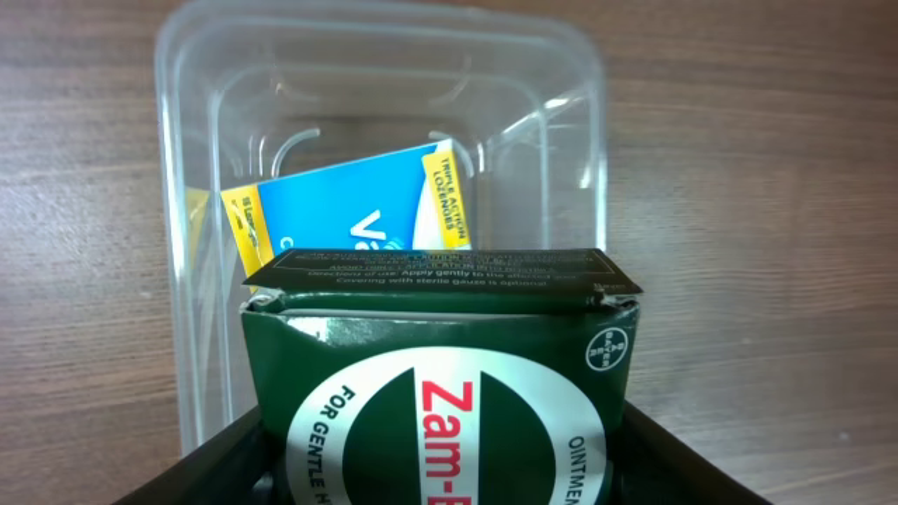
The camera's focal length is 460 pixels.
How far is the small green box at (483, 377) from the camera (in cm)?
7.3
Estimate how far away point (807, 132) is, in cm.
29.0
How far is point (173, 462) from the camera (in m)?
0.22
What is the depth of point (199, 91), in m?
0.19
